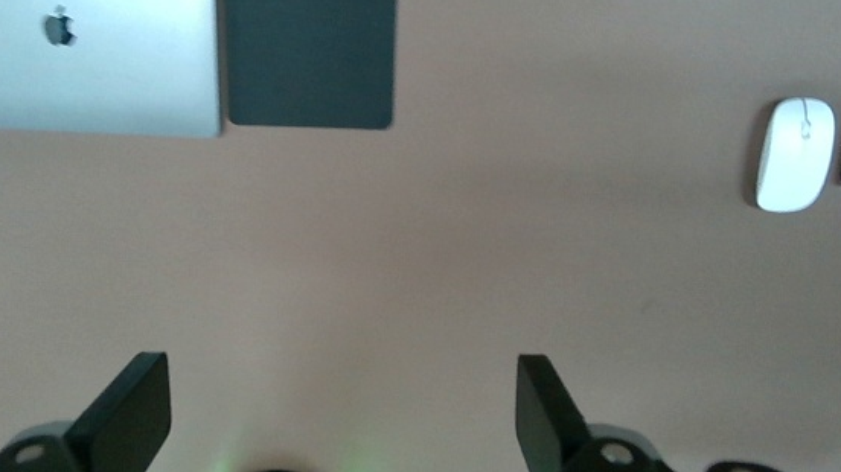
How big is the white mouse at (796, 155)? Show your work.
Real size ≈ 11.3 cm
Opposite edges: (785, 212), (808, 97)
Apparent size = √((808 − 785)² + (212 − 97)²) = 117 px
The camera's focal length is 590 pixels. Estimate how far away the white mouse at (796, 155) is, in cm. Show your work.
Depth = focal length × real size ÷ apparent size = 590 × 11.3 ÷ 117 = 57.0 cm
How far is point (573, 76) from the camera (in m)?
0.561
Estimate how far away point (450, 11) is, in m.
0.548
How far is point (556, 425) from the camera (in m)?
0.116
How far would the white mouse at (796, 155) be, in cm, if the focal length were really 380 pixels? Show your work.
Depth = focal length × real size ÷ apparent size = 380 × 11.3 ÷ 117 = 36.7 cm
